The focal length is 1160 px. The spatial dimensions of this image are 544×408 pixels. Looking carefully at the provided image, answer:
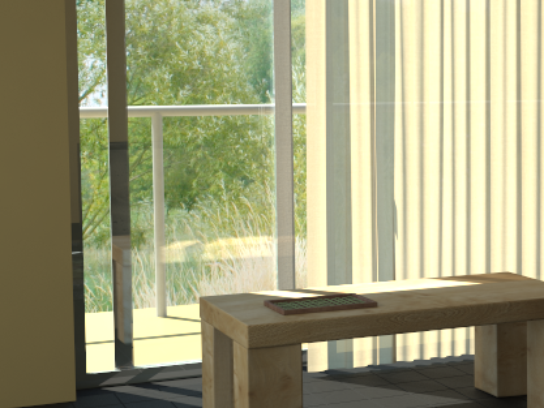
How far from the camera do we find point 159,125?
4.22 metres

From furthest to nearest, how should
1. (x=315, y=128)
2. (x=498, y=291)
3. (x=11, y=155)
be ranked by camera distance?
(x=315, y=128) → (x=11, y=155) → (x=498, y=291)

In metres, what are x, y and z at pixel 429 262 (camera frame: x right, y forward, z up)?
(0.60, 4.36, -0.22)

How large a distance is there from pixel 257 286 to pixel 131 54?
0.98 m

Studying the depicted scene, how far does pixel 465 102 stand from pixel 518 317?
117cm

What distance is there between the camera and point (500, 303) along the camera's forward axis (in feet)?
11.3

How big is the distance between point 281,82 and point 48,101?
2.91 feet

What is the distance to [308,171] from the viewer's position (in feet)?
13.8

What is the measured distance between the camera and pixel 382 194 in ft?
14.1

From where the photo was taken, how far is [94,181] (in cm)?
417

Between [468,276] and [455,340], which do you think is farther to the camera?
[455,340]

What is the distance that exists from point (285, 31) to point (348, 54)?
11.3 inches

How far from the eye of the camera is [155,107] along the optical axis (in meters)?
4.21

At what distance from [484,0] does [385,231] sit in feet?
3.18

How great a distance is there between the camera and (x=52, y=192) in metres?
3.96

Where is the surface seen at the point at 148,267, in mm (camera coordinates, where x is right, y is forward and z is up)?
(-445, 4252, -230)

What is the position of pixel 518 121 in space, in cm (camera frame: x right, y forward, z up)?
(96, 444, 32)

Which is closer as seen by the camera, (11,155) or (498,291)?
(498,291)

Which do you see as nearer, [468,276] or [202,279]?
[468,276]

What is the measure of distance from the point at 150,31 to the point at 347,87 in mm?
736

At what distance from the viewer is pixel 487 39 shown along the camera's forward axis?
14.4 ft

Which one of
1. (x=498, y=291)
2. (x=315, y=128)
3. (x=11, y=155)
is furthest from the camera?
(x=315, y=128)

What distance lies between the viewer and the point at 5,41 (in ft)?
12.7
